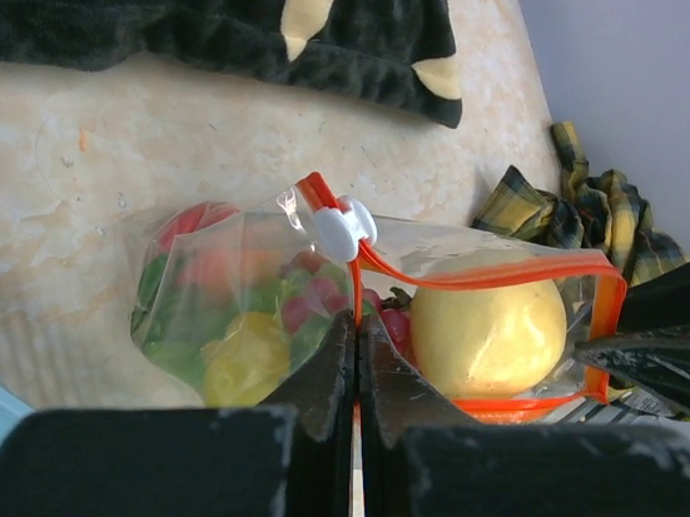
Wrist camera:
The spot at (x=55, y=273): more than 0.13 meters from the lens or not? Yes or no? yes
